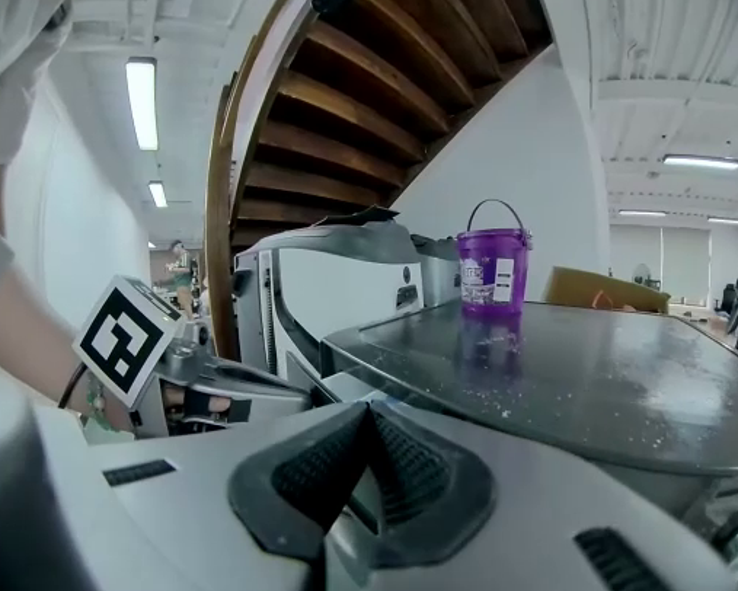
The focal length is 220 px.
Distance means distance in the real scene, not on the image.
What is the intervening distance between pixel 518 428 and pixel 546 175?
1.636 m

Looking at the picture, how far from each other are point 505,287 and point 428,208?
1431 millimetres

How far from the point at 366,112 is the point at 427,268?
3.333ft

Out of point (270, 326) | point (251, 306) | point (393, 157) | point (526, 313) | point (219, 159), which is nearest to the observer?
point (526, 313)

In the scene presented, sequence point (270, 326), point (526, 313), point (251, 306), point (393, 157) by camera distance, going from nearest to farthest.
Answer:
point (526, 313) < point (270, 326) < point (251, 306) < point (393, 157)

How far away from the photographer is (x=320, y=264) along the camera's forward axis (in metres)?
0.542

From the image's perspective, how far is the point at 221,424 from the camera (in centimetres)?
14.1

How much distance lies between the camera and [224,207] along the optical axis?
1.248 metres

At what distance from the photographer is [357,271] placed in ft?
1.803

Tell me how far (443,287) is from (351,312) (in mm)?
739

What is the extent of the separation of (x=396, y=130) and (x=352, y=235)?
4.025 feet

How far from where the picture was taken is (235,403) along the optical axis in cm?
14.7

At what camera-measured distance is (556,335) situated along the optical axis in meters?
0.260

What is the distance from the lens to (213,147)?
44.48 inches

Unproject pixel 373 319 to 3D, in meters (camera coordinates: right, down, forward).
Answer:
(0.012, 0.064, 0.582)

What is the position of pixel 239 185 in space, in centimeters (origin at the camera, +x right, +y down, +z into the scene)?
(-75.3, -63.2, 109.1)

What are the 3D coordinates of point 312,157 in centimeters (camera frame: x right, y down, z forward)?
(-35.1, -83.7, 118.9)

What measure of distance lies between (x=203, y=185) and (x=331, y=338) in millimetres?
4231

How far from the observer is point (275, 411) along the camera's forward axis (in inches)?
6.52

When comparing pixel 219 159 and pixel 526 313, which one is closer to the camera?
pixel 526 313

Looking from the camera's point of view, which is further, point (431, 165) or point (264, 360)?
point (431, 165)

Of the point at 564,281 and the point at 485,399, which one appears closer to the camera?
the point at 485,399

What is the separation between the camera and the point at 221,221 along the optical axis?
125.0cm
